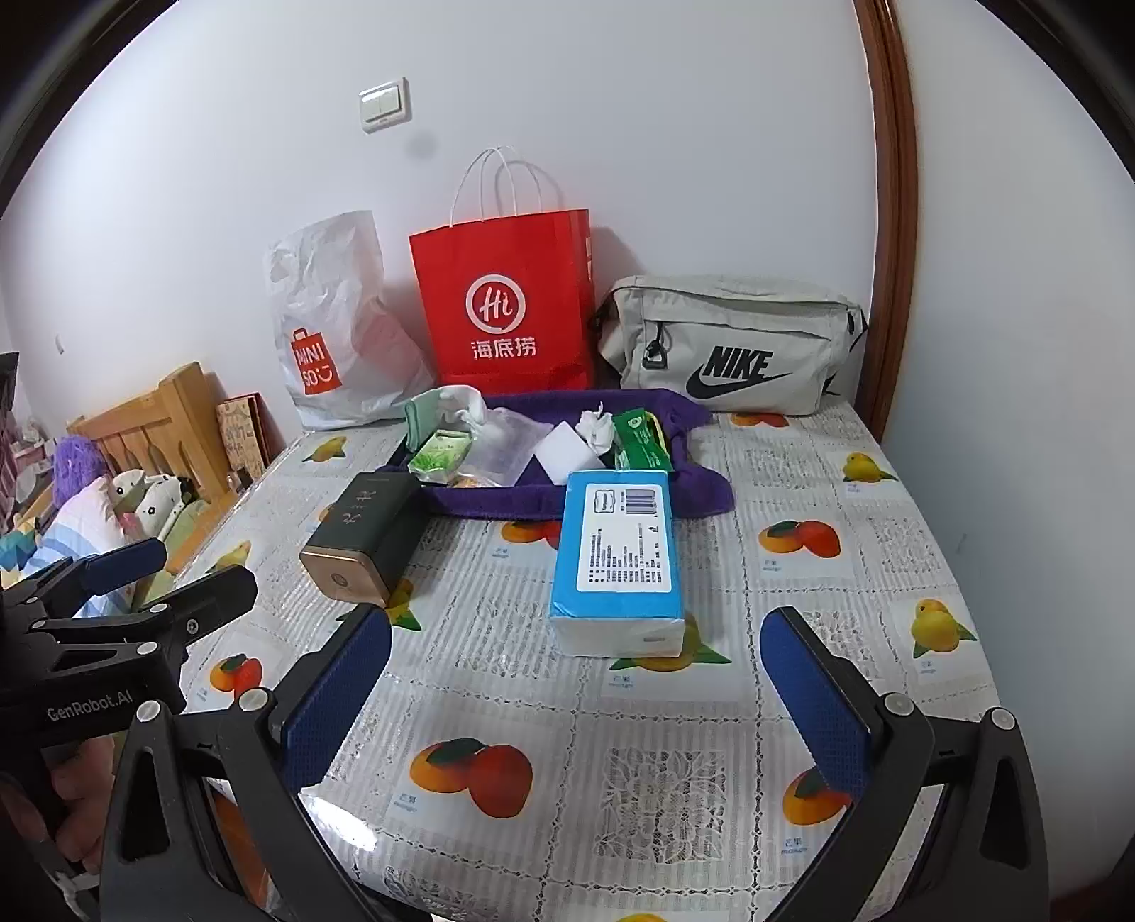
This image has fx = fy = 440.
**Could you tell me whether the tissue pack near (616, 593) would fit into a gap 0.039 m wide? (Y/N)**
N

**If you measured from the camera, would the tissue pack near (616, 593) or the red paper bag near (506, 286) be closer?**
Going with the tissue pack.

